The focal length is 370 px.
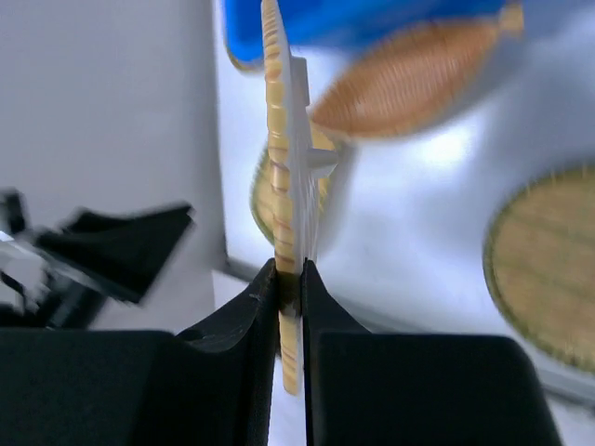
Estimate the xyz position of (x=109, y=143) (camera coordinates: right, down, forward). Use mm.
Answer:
(-372, -145, 685)

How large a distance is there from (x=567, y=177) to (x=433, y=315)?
211 mm

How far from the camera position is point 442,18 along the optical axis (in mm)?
342

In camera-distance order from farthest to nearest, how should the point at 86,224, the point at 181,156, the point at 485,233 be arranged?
the point at 181,156 → the point at 485,233 → the point at 86,224

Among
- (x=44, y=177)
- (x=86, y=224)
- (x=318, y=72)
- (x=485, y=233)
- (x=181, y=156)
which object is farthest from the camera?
(x=181, y=156)

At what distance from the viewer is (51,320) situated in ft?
1.027

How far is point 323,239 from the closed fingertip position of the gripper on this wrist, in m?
0.427

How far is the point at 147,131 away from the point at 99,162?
11.0cm

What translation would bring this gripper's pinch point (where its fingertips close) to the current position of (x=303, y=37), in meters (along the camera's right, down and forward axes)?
(0.004, -0.197, 0.205)

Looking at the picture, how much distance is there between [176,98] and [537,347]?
743 millimetres

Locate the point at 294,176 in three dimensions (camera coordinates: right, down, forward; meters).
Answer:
(-0.004, -0.015, 0.127)

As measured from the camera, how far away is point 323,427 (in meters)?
0.030

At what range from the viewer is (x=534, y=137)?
339 mm

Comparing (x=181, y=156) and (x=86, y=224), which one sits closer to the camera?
(x=86, y=224)

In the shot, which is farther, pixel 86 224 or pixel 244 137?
pixel 244 137

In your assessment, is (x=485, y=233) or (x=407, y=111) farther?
(x=407, y=111)

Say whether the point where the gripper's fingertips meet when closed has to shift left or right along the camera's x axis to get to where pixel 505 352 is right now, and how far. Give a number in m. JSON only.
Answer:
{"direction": "right", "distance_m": 0.025}

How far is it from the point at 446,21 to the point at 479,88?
7.4 cm

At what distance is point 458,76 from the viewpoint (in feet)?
1.205

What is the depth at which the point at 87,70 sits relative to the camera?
2.139ft

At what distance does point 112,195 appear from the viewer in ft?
2.283

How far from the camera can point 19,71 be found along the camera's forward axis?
0.591 metres

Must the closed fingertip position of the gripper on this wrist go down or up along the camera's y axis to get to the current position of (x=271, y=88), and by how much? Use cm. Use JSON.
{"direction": "up", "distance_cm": 6.6}

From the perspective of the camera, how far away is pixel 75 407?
30mm

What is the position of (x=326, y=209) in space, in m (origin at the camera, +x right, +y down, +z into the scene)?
(0.032, -0.017, 0.559)

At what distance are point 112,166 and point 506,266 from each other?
26.58 inches

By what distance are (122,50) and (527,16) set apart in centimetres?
66.9
